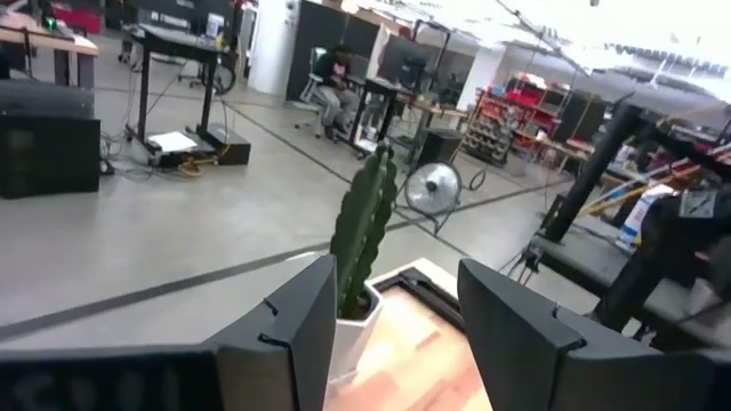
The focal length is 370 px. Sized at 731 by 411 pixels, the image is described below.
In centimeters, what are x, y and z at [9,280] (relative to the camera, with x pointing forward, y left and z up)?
(152.2, 149.1, -29.6)

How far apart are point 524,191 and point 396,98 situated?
221.4cm

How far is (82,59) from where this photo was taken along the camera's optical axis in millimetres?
2166

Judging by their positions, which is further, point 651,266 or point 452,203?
point 452,203

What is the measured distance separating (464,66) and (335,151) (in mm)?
2203

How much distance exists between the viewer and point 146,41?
2.43 metres

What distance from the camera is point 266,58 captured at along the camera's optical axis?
17.377 ft

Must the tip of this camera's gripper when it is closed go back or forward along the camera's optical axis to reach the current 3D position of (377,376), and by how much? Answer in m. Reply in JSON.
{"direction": "forward", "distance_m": 0.498}

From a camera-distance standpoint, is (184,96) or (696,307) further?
(184,96)

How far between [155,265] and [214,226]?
494 mm

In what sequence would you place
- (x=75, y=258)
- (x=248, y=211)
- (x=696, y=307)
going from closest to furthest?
1. (x=696, y=307)
2. (x=75, y=258)
3. (x=248, y=211)

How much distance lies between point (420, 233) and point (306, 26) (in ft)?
11.63

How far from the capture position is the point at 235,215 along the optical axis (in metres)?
2.50

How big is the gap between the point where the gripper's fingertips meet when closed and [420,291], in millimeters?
758

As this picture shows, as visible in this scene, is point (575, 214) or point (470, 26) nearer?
point (575, 214)

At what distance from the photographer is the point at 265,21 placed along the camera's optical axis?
16.774 ft

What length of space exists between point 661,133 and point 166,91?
4.40m

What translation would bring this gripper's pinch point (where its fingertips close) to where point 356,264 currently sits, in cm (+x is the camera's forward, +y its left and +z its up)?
(39.2, 2.6, -5.6)

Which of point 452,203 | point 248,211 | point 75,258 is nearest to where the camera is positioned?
point 75,258

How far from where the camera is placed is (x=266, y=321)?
67 millimetres

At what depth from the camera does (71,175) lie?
2.09m

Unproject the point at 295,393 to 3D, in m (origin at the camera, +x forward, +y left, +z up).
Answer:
(0.064, 0.013, -0.032)

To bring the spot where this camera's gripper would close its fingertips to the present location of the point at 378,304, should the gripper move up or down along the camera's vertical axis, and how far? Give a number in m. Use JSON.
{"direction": "down", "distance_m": 0.122}

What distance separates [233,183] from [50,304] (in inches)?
61.13

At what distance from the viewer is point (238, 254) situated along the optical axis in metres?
2.12

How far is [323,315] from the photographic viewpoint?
8.4cm

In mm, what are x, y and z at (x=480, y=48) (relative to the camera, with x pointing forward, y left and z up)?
(4894, -1482, 2135)
